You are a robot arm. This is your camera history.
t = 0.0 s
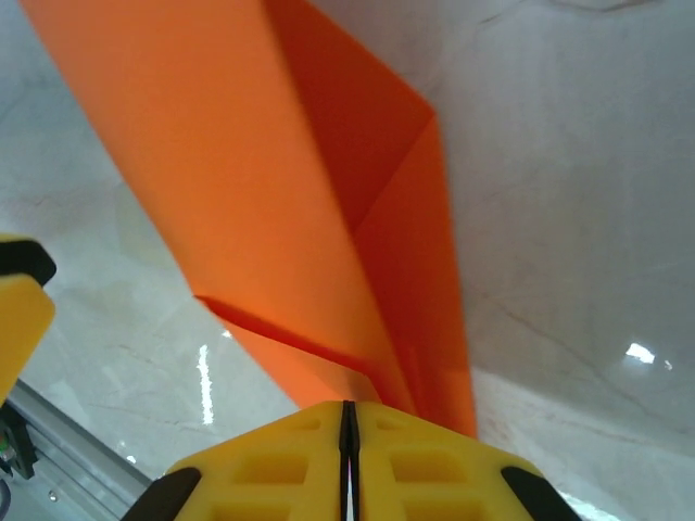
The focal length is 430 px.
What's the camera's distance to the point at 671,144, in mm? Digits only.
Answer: 68
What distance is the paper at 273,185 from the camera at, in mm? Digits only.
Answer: 107
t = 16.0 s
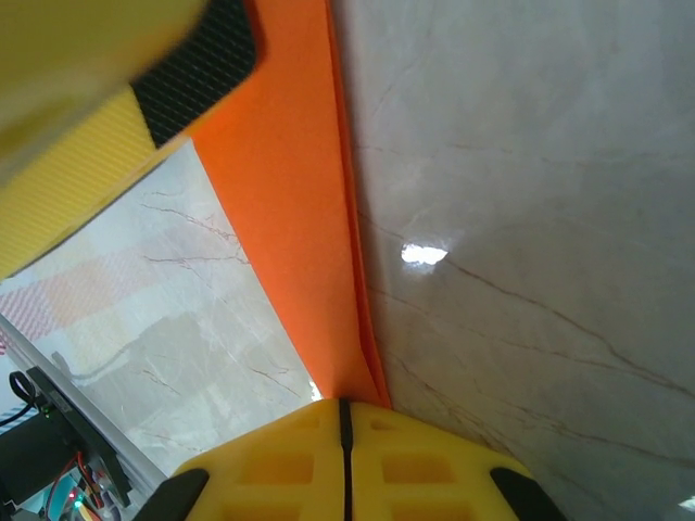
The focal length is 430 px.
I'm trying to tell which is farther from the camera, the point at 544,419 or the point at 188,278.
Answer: point at 188,278
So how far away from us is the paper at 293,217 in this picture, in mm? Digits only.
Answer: 77
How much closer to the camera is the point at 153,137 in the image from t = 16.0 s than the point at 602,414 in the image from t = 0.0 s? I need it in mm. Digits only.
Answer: 25
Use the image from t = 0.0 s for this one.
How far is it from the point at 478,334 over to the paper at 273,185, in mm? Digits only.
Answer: 61
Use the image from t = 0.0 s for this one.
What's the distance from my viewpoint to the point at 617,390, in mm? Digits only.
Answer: 87
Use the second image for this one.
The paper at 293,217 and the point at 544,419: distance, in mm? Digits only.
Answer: 52
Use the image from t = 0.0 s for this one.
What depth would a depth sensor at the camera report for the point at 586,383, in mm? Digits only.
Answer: 90
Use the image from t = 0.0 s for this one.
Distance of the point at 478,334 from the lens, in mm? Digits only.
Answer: 99
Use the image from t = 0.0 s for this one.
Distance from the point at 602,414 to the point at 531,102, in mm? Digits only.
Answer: 67
